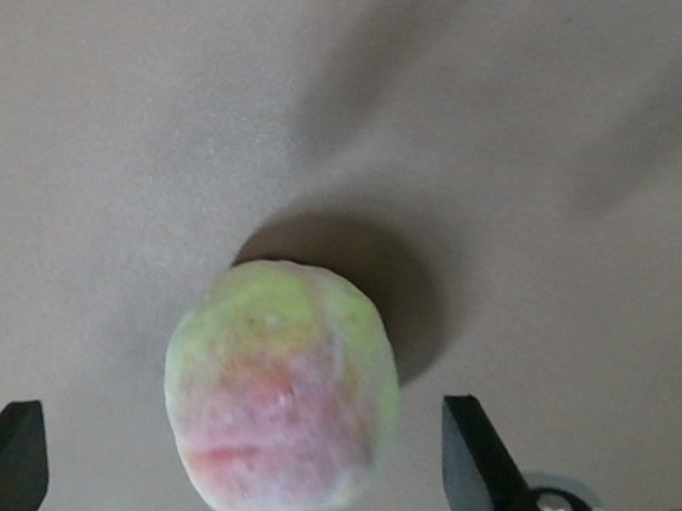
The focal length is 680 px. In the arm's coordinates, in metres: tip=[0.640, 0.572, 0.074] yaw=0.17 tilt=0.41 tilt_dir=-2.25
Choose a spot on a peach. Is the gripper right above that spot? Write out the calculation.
Peach: at (282, 390)
Spot straight below the gripper: (265, 373)
Gap right in the picture ≈ 0.005 m
Gap up in the picture ≈ -0.004 m
Picture right, in the arm's axes = (cos(yaw), sin(yaw)) = (cos(0.17), sin(0.17)) = (0.986, 0.169)
Picture up, in the arm's axes = (-sin(yaw), cos(yaw)) = (-0.169, 0.986)
Move = gap right × picture right + gap up × picture up = 0.005 × (0.986, 0.169) + (-0.004) × (-0.169, 0.986) = (0.006, -0.003) m
New position = tip + move = (0.640, 0.572) + (0.006, -0.003) = (0.646, 0.569) m
Length of the move = √(0.006² + (-0.003)²) = 0.007 m
Lined up (within 0.02 m)? 0.007 < 0.02, so yes
